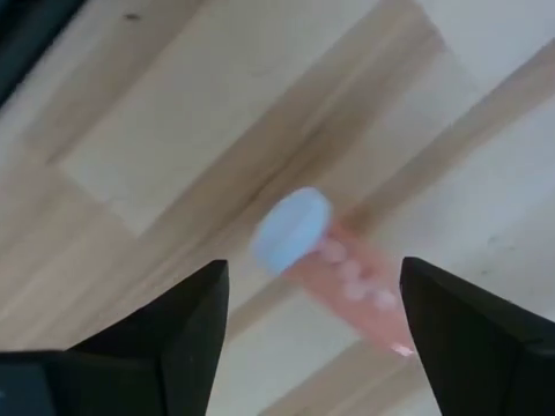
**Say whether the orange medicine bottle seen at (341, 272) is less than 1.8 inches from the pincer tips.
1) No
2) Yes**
2

